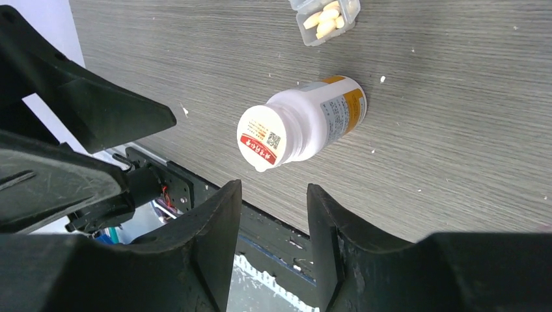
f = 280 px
Prompt: Do I correct left or right to get aligned with the white pill bottle?
A. right B. left
Response: A

Prompt: gripper pushed 11 cm where it points... still short of the white pill bottle?
A. Yes B. No
Response: B

